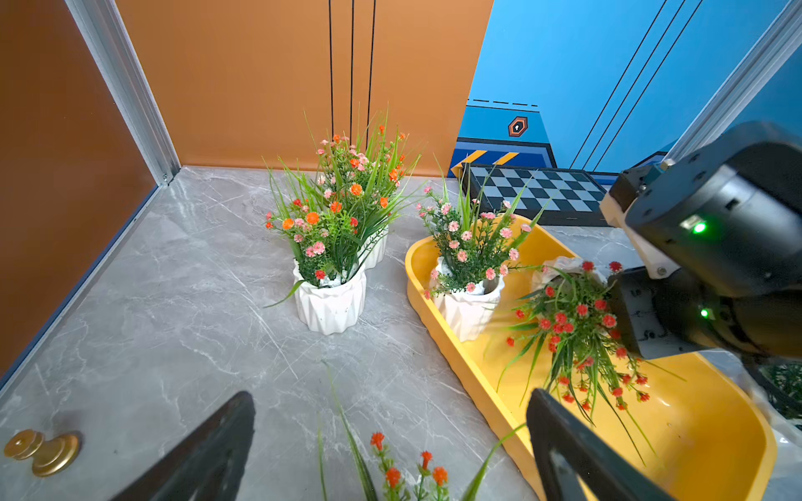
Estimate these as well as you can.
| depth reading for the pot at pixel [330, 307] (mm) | 315 |
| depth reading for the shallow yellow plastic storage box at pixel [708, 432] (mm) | 300 |
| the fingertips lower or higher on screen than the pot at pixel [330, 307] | lower |
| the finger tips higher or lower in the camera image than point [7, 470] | higher |
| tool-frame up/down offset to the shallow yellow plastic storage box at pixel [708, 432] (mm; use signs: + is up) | -214 |
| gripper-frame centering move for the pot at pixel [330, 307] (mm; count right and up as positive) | [-70, -111] |
